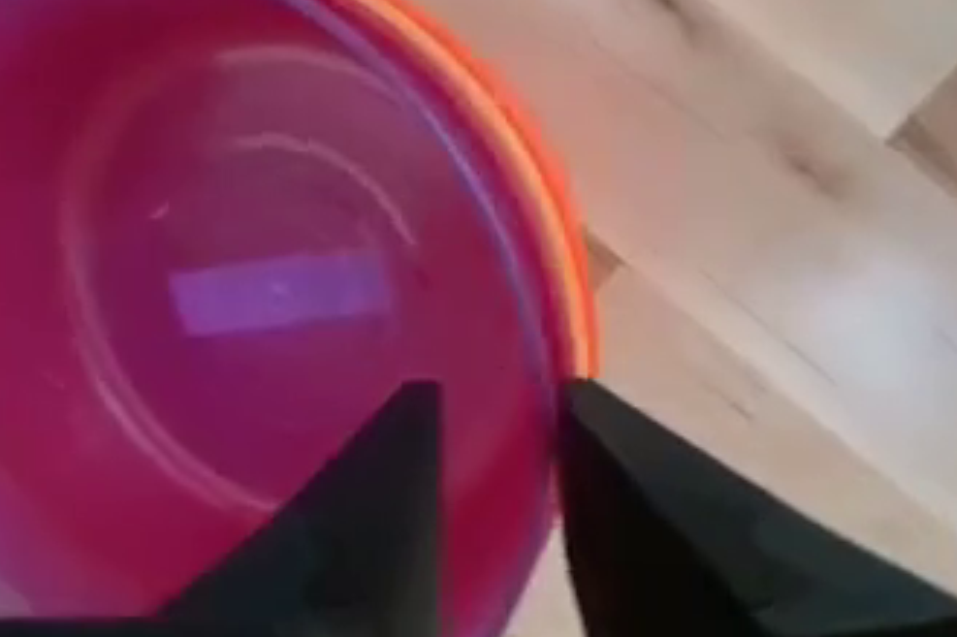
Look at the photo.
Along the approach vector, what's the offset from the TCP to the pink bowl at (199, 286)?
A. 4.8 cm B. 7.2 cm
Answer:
A
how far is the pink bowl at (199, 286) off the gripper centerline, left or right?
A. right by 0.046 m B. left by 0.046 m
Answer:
B
